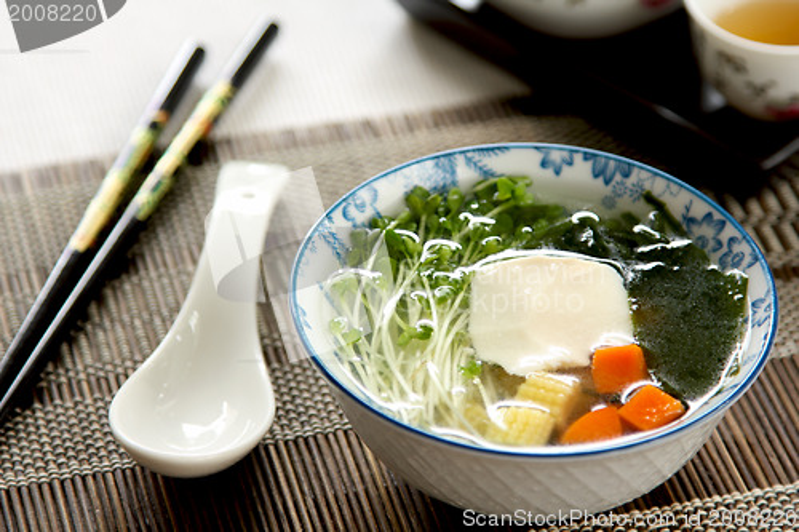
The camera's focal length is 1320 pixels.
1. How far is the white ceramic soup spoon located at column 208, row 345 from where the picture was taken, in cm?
47.7 centimetres.
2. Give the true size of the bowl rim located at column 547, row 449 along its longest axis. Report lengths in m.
Best guess, 0.133 metres.
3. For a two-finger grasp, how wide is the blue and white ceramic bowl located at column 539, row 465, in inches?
5.6 inches or so.
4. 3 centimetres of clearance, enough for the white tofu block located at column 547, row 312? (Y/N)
N
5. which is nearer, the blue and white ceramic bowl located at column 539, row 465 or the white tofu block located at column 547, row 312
That would be the blue and white ceramic bowl.
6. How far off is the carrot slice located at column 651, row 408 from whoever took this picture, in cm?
That's 40.1 centimetres.
